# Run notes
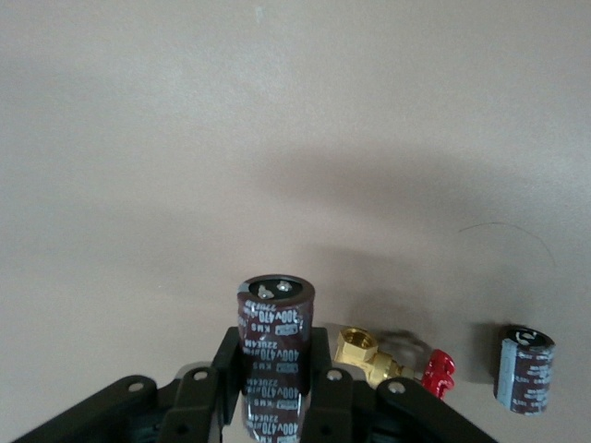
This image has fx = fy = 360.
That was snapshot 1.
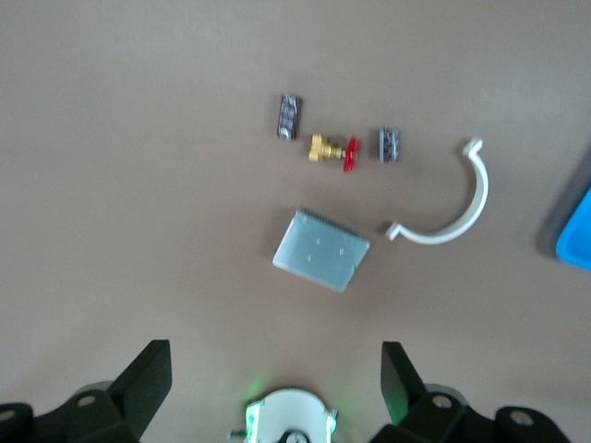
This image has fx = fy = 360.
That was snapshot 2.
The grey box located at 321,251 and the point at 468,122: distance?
Somewhere around 301 mm.

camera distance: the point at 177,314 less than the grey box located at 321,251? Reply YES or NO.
NO

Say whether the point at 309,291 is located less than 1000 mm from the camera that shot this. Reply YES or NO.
YES

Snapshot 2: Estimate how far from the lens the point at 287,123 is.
About 520 mm from the camera.

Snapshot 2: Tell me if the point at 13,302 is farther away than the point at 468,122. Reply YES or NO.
YES

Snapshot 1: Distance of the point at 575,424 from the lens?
Roughly 251 mm from the viewpoint.

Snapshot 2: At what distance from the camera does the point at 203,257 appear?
627 mm from the camera.

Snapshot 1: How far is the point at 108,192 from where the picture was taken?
248 mm.

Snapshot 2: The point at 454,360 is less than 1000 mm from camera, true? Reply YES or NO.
YES

